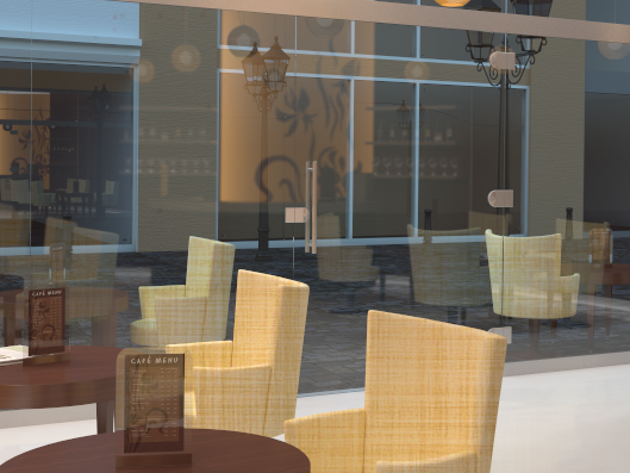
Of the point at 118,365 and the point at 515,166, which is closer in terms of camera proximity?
the point at 118,365

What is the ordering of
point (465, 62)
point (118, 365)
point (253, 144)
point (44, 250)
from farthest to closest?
point (465, 62) > point (253, 144) > point (44, 250) > point (118, 365)

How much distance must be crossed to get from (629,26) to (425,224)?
2.34 meters

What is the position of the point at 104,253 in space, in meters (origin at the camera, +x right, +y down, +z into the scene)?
(-1.25, 0.09, 6.47)

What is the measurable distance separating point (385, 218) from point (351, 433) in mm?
3598

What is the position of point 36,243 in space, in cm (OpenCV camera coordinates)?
(-161, 4, 631)

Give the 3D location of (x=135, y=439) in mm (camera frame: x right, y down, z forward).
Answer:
(-500, 566, 3058)

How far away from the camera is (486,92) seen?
7466 millimetres

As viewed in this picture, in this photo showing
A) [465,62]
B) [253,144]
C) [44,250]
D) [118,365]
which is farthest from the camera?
[465,62]

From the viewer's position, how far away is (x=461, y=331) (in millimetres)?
3588

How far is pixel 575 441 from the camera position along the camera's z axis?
5874 mm

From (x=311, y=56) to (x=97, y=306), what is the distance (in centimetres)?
208

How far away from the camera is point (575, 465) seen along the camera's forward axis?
541 cm

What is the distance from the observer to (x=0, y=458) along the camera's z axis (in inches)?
224

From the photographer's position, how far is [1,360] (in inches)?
180

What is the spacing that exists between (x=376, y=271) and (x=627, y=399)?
187 centimetres

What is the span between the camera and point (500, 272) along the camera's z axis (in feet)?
25.0

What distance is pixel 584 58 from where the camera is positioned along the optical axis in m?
7.79

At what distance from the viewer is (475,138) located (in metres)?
7.46

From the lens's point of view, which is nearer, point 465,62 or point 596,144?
point 465,62

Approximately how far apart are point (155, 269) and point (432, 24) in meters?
2.53

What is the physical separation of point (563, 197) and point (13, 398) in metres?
4.78

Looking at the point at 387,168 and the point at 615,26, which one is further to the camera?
the point at 615,26
